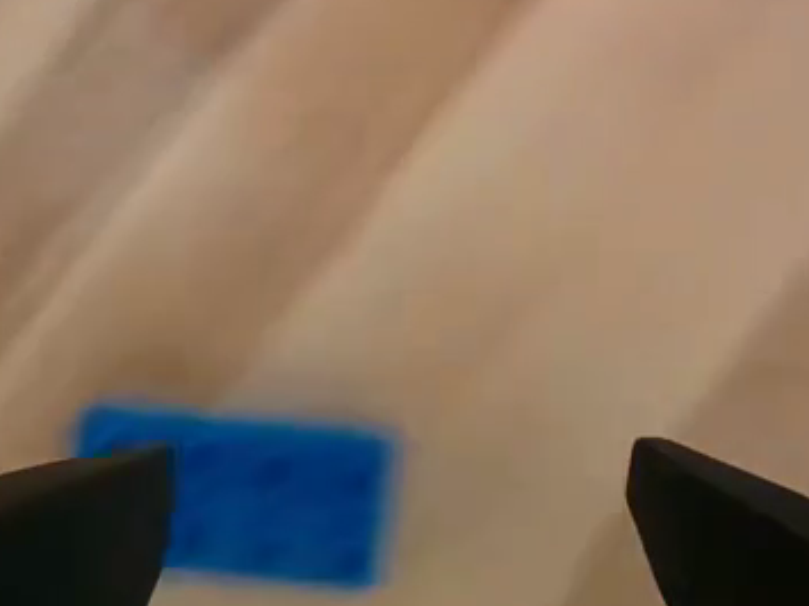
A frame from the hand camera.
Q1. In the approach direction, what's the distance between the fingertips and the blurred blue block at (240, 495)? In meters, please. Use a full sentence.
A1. The gripper's remaining advance to be level with the blurred blue block at (240, 495) is 0.042 m.

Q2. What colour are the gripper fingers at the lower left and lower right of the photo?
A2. Black

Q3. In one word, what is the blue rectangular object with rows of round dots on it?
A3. Block

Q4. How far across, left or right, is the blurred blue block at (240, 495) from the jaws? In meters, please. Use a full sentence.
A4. Lining my fingers up with the blurred blue block at (240, 495) takes a sideways move of 0.031 m to the left.

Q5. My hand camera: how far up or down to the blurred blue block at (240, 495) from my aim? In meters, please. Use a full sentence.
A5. The gripper's vertical error to the blurred blue block at (240, 495), expressed in its own frame, is 0.029 m down.

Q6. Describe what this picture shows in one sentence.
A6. A blurry close-up shows a blue rectangular block on a beige surface with diagonal light and dark bands, with two dark gripper fingers at the lower edges.

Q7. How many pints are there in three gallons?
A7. 24 pints

